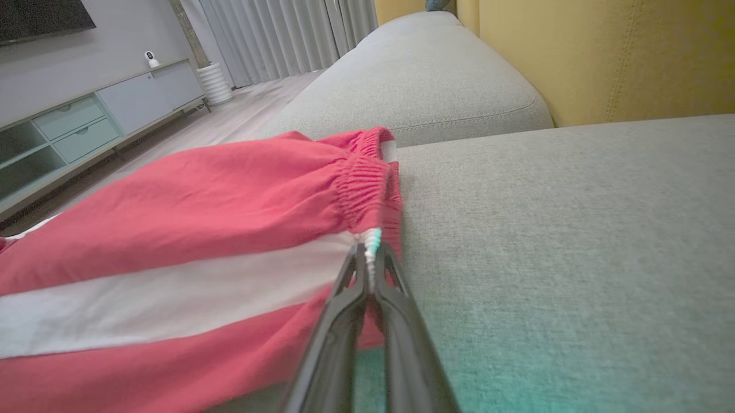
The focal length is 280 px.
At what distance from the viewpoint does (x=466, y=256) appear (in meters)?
0.15

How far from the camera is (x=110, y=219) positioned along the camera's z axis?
0.14 metres

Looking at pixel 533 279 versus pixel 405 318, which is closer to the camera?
pixel 405 318

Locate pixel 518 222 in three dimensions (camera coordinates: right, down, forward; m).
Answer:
(0.085, -0.004, 0.158)

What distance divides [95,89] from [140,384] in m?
2.59

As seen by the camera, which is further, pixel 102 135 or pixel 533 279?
pixel 102 135

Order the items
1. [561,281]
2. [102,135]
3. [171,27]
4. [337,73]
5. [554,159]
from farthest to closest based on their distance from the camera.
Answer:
[171,27]
[102,135]
[337,73]
[554,159]
[561,281]

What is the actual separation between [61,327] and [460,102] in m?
0.50

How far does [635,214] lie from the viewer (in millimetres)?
145

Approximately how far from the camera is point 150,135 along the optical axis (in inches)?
99.74

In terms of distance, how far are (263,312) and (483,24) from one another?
1.35 m

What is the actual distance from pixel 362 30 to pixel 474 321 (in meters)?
3.78

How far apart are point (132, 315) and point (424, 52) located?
0.81 meters

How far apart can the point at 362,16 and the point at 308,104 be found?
3.22 m

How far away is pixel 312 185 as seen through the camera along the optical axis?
115 mm

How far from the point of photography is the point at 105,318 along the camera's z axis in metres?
0.12

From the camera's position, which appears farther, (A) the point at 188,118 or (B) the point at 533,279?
(A) the point at 188,118

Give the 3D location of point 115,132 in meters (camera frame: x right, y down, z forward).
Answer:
(-1.776, -0.680, 1.927)

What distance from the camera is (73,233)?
0.13 m

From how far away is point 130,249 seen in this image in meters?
0.12

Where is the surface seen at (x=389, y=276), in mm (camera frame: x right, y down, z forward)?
(7, 15, 88)

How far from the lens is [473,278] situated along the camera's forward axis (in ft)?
0.45

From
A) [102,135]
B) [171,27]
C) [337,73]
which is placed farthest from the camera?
[171,27]
